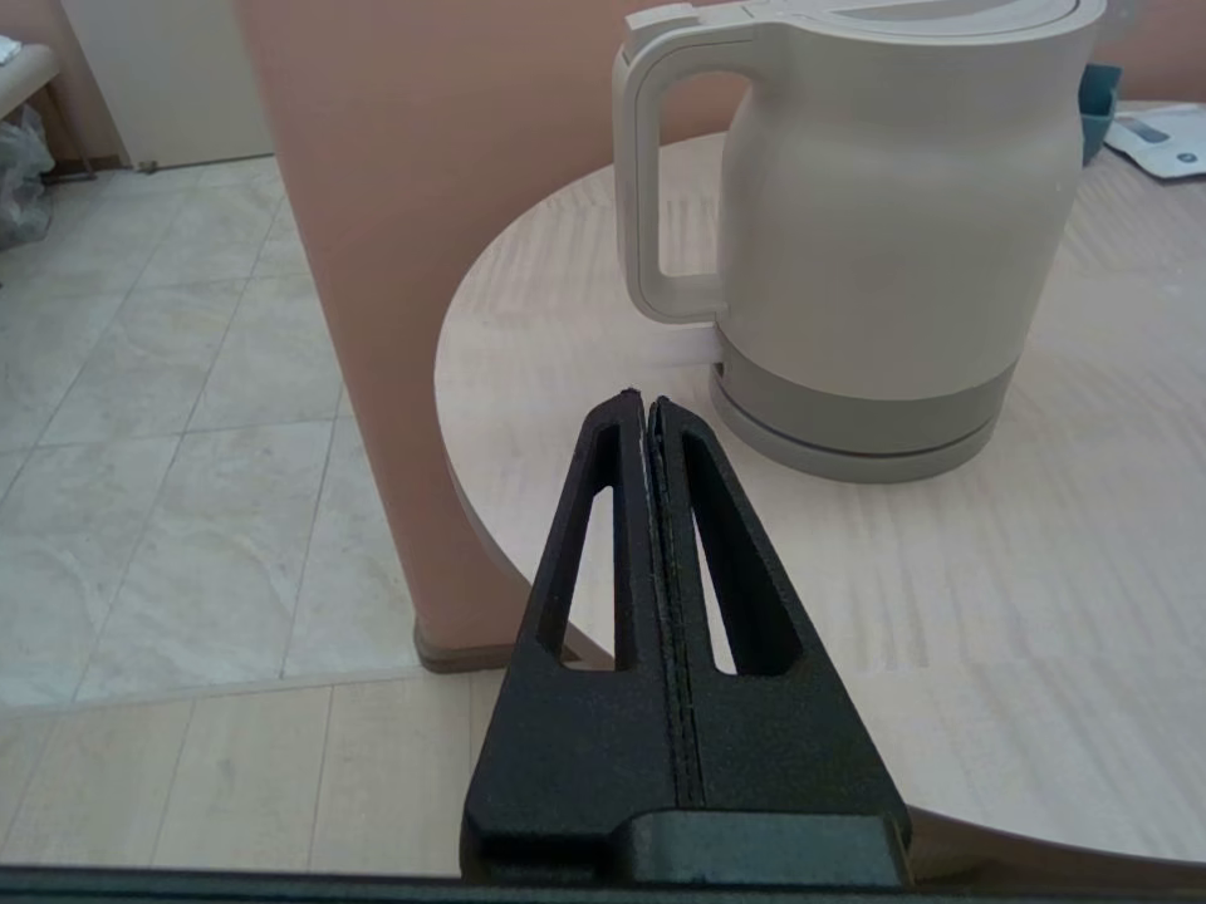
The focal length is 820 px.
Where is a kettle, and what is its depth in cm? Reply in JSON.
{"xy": [874, 239], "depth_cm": 30.9}
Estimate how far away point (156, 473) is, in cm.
155.5
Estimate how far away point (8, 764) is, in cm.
113.7
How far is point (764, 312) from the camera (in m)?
0.345
